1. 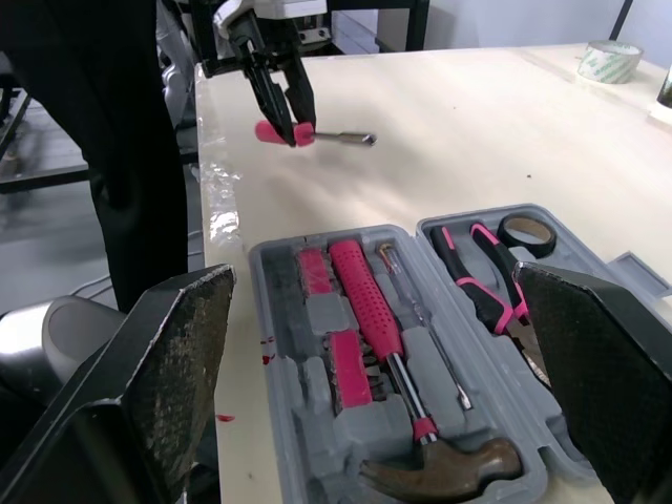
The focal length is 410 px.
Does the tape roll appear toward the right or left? right
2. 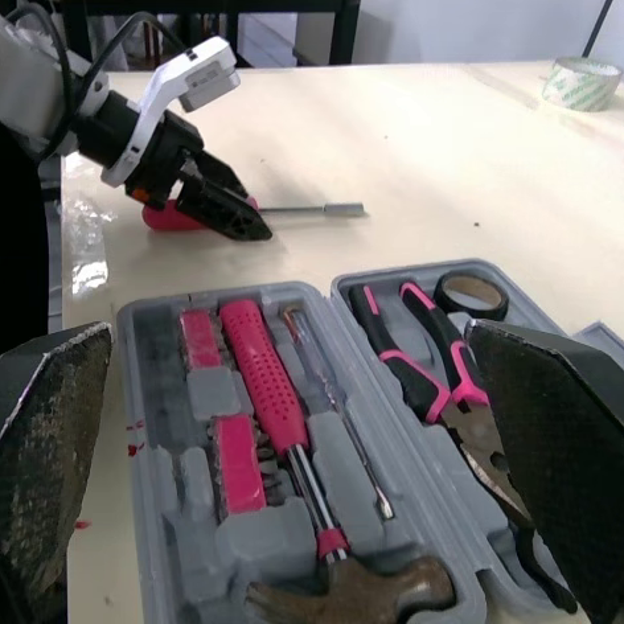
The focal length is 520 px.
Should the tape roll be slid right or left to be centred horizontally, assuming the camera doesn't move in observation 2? left
